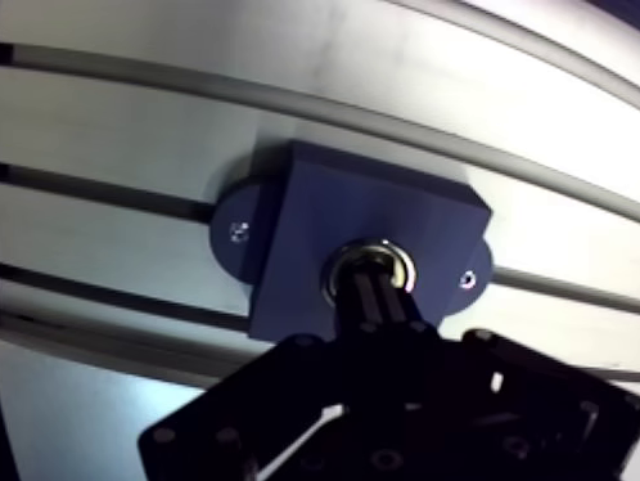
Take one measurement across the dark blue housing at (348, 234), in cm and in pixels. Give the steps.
Physical span ≈ 10.5 cm
Edges: (211, 248), (489, 221)
Apparent span = √((489 − 211)² + (248 − 221)²) = 279 px
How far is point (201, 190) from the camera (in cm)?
18.7
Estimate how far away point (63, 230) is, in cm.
19.5
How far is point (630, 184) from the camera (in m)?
0.19
